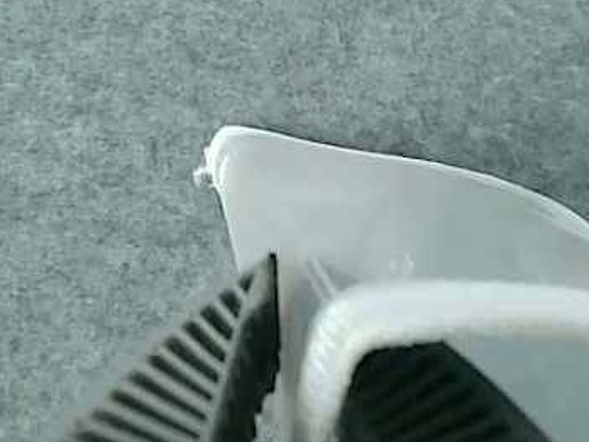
> What's the z-distance of pixel (232,136) from the camera?
12.0 inches
> What's the z-distance of pixel (395,439) from the camera?
3.7 inches
> What's the z-distance of pixel (207,239) from the camera?
11.6 inches
